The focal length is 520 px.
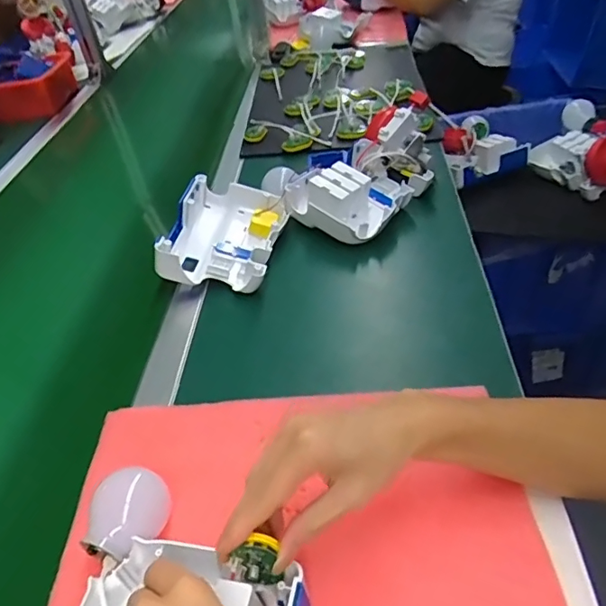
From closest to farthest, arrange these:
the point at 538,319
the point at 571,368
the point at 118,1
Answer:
the point at 538,319
the point at 571,368
the point at 118,1

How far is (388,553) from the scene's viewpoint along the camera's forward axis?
0.398 m

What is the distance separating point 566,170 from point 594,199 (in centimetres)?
8.3

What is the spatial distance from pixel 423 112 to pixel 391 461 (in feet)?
2.306

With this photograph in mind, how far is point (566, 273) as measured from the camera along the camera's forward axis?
109.7cm

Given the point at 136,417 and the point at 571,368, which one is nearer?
the point at 136,417

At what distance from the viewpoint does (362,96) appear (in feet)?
3.318

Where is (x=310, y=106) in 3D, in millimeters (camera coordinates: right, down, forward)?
(15, -379, 1003)

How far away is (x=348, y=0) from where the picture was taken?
4.596 ft

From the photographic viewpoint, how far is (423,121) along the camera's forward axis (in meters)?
0.896

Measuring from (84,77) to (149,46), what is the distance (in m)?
0.467

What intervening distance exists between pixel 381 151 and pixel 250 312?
0.333 meters

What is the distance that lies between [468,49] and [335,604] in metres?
1.558

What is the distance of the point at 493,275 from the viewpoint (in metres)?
1.070

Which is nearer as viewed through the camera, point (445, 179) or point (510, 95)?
point (445, 179)

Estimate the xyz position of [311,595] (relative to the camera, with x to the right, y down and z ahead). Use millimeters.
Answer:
(6, 215, 381)

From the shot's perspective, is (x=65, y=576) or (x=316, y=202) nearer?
(x=65, y=576)

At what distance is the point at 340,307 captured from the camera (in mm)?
636

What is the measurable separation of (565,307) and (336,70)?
72.9 cm

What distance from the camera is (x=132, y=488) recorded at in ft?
1.294

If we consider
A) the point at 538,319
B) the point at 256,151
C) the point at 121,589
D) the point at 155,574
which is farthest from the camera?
the point at 538,319

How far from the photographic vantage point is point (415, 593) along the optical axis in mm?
385

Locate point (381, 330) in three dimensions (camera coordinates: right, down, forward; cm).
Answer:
(9.3, 3.2, 60.9)
